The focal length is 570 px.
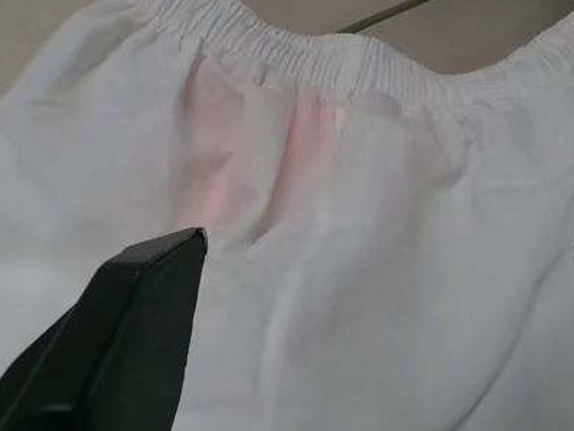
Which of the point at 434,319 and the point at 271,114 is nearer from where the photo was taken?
the point at 434,319

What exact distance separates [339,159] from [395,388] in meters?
0.094

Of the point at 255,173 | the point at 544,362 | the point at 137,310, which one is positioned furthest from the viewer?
the point at 255,173

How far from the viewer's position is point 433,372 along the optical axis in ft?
0.565

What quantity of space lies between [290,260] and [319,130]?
0.062 meters

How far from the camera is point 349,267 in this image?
19.7cm

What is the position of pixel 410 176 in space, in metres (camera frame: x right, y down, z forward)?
(0.047, -0.015, 0.214)

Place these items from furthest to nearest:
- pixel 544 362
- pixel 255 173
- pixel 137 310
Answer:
pixel 255 173
pixel 544 362
pixel 137 310

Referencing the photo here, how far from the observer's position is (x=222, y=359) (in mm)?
196

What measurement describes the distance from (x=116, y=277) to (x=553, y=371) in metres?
0.145

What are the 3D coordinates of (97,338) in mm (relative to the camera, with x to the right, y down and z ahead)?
(-22, 14, 67)

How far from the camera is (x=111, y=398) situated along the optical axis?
0.066 meters

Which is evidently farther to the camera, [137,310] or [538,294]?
[538,294]

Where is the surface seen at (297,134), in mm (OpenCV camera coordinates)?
(5, -34, 240)

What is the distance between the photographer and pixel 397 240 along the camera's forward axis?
0.201m

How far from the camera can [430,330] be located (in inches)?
7.20

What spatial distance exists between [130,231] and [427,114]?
0.438 ft

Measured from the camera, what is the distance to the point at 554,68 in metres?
0.244

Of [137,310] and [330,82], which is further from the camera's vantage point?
[330,82]

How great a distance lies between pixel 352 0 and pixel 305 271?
0.233 metres

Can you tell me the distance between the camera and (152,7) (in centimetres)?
25.8

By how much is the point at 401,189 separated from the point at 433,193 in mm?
13

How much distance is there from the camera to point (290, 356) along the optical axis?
186 millimetres
